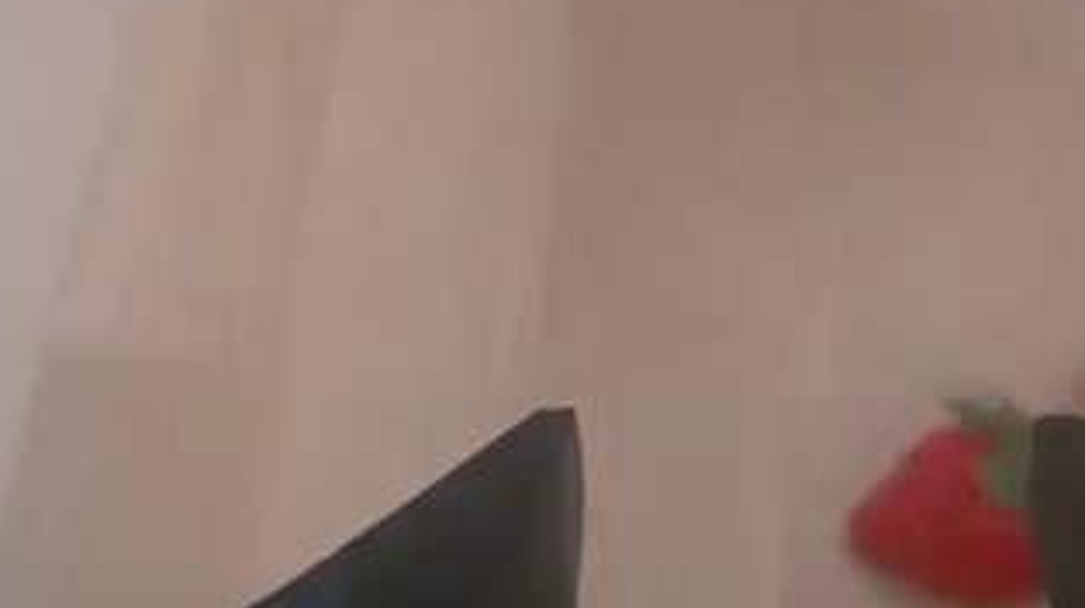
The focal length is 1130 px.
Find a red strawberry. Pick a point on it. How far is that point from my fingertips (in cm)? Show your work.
Where the fingertips would meet: at (789, 489), depth ~ 10.9 cm
Red strawberry: at (941, 530), depth ~ 18.3 cm
Forward = object depth - fingertip depth = 18.3 - 10.9 = 7.4 cm
Right of the fingertips ~ 3.2 cm
Down from the fingertips ~ 1.9 cm
Total distance = sqrt(forward**2 + right**2 + down**2) = sqrt(7.4**2 + 3.2**2 + 1.9**2) = 8.3 cm
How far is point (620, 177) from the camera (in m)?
0.23
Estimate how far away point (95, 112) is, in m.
0.24
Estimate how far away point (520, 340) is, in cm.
21.7
